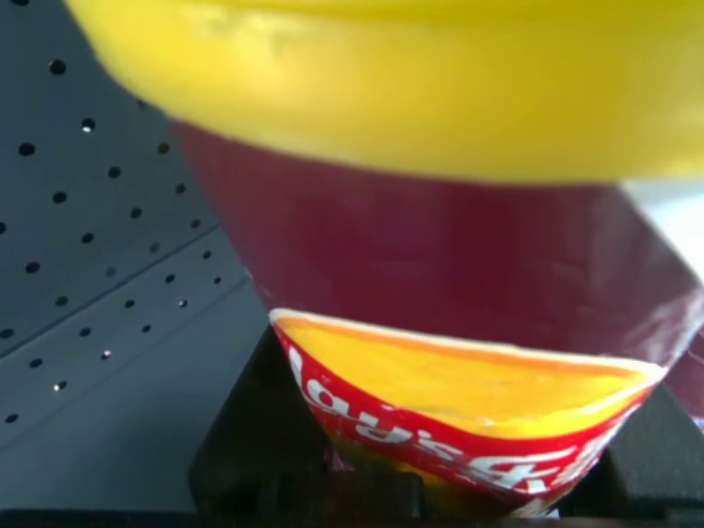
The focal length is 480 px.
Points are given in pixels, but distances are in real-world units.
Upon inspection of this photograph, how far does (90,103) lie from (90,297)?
0.100 m

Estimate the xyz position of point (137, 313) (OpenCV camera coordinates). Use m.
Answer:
(-0.121, 0.028, 0.281)

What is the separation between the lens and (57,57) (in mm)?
190

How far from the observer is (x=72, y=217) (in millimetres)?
227

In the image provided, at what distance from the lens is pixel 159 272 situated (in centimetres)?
27.7

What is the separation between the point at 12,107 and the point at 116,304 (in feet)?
0.370

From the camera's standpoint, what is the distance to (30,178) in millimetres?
206

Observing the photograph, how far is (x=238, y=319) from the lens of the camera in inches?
12.87

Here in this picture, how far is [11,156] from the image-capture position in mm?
197

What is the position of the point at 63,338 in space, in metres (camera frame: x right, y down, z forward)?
(-0.146, 0.038, 0.256)

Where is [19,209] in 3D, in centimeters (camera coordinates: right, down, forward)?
(-13.7, -2.3, 21.0)

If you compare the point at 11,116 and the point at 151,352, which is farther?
the point at 151,352

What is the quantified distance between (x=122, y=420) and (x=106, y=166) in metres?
0.147

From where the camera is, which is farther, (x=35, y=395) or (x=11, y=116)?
(x=35, y=395)

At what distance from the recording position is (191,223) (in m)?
0.279

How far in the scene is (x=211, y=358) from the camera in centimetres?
31.1

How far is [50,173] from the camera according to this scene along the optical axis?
0.211m

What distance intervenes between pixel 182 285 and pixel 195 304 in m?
0.020

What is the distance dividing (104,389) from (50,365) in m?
0.039

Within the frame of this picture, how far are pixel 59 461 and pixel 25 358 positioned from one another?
6.3cm
